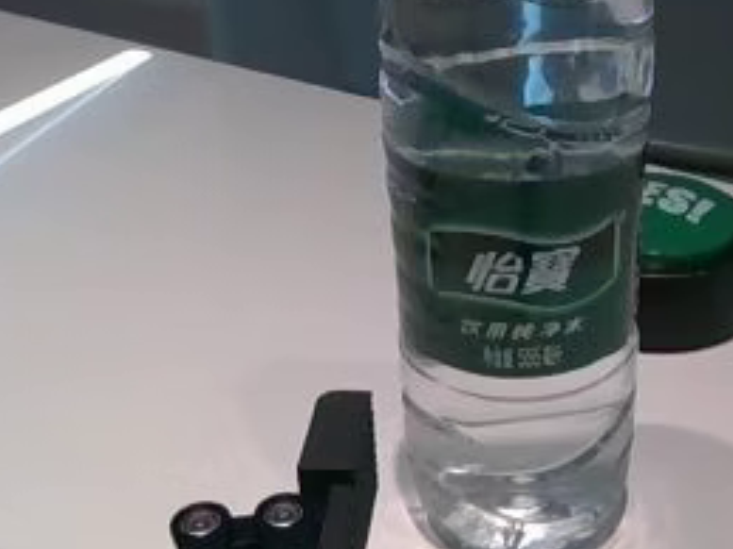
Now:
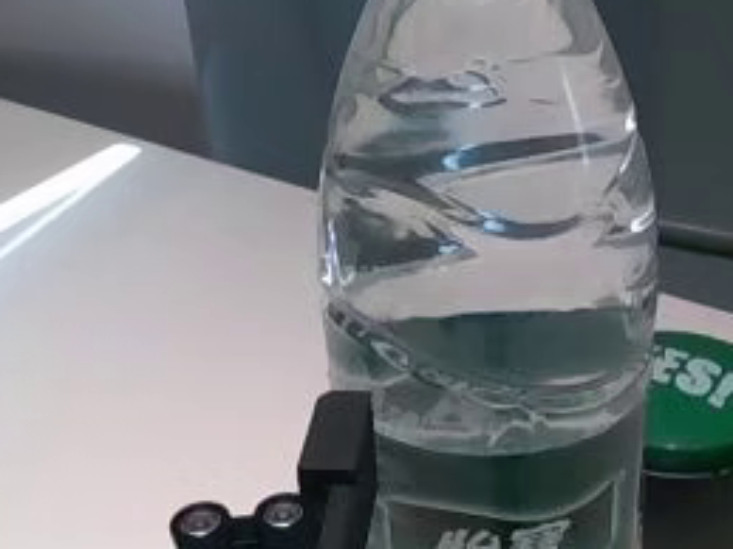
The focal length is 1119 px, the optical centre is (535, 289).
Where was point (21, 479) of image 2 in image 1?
[69, 315]
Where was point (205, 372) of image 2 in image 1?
[228, 233]
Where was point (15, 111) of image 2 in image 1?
[28, 24]
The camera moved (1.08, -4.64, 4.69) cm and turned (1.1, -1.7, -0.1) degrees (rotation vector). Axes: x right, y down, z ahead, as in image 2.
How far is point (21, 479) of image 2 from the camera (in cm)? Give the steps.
Match in image 1: (69, 315)
Lens distortion: small
Corrected for the turn = (69, 315) rotated by (-1.1, 1.7, 0.1) degrees = (107, 335)
Disparity in y = 335 - 479 = -144 px
Pixels from centre = 335 - 289 = 46 px
Depth = (focal length · move down - pixels from centre · move ahead) / disparity = (1119 · (-4.64) - 46 · 4.69) / (-144) = (-5192.16 - 215.74) / (-144) = -5407.9 / (-144) = 37.6 cm
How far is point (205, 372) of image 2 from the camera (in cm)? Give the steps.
Match in image 1: (228, 233)
Lens distortion: small
Corrected for the turn = (228, 233) rotated by (-1.1, 1.7, 0.1) degrees = (264, 254)
Disparity in y = 254 - 372 = -118 px
Pixels from centre = 254 - 289 = -35 px
Depth = (focal length · move down - pixels from centre · move ahead) / disparity = (1119 · (-4.64) - (-35) · 4.69) / (-118) = (-5192.16 - (-164.15)) / (-118) = -5028.01 / (-118) = 42.6 cm
